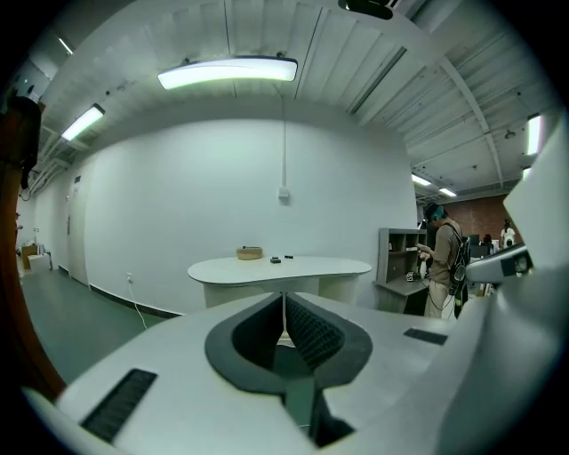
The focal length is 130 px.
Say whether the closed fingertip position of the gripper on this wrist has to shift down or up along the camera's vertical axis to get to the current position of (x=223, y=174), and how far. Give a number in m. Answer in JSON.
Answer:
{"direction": "up", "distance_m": 0.579}

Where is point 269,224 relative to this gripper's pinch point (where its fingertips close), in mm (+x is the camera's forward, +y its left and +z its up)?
(1162, 149, 79)

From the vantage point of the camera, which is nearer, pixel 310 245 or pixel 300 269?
pixel 300 269

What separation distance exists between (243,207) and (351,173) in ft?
4.166

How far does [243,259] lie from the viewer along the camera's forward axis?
1071mm

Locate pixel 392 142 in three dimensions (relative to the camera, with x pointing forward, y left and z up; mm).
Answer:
(1572, -1703, 1337)

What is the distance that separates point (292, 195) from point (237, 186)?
1.775 ft

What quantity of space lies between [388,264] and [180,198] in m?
2.390

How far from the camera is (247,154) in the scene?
49.74 inches

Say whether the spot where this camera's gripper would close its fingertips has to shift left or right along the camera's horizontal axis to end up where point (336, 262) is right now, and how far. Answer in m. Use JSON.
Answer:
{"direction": "right", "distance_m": 0.412}

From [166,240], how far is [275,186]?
4.152ft

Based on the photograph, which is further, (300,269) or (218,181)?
(218,181)

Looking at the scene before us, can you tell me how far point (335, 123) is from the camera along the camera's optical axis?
1.427 metres

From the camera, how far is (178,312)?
43.93 inches

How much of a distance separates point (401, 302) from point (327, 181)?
1.516 m

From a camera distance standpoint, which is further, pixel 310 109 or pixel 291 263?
pixel 310 109

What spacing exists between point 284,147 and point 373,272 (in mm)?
1785

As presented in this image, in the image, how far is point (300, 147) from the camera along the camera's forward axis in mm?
1343

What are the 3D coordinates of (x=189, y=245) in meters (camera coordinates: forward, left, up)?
(1.164, 0.937, -0.185)

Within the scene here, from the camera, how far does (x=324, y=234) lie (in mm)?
1342

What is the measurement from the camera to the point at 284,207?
1296 mm

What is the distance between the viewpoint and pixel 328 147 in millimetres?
1391

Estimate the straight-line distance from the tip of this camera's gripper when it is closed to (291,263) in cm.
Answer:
90.9

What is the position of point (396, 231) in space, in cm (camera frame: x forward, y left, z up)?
(131.4, -130.8, -5.2)

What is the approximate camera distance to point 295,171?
132.5 centimetres
